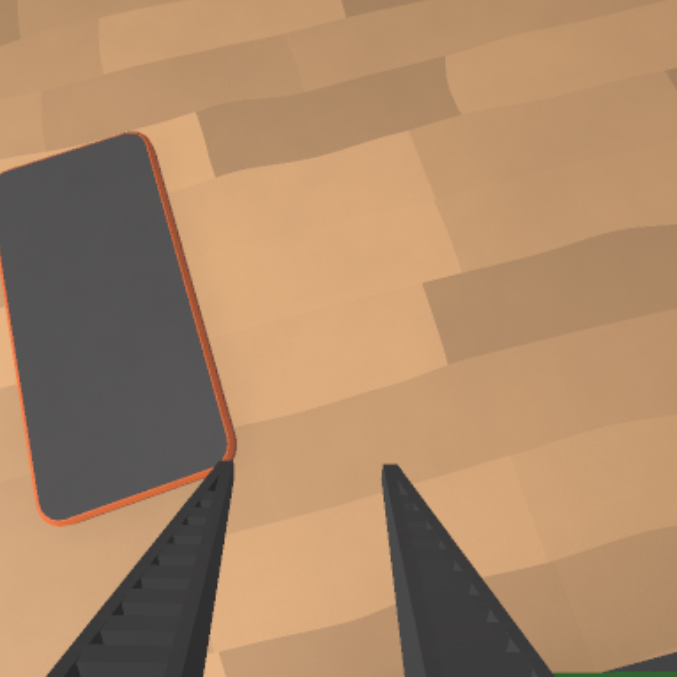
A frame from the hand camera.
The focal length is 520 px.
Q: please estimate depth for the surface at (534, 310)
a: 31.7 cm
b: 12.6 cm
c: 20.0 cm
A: c
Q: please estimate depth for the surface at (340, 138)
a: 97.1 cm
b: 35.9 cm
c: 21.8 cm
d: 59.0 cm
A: c
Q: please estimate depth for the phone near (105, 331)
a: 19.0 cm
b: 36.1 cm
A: a
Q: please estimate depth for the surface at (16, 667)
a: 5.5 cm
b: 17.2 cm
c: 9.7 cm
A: b
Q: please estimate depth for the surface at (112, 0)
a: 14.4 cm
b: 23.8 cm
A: b
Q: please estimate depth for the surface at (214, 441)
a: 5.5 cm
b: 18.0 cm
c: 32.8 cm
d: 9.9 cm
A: b
